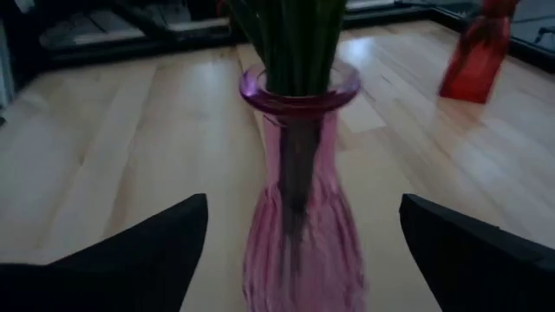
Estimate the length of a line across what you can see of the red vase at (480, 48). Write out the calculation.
True span: about 4.8 cm
Opposite edges: (460, 40), (503, 57)
Span in the image = sqrt((503 - 460)^2 + (57 - 40)^2) = 46 px
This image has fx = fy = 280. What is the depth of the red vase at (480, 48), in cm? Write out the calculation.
Depth = focal length * true span / span in the image = 280 * 4.8 / 46 = 29.2 cm
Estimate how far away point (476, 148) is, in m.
0.263
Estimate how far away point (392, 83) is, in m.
0.368
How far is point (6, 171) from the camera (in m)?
0.278
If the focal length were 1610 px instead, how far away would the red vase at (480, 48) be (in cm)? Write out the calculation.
Depth = focal length * true span / span in the image = 1610 * 4.8 / 46 = 168.0 cm
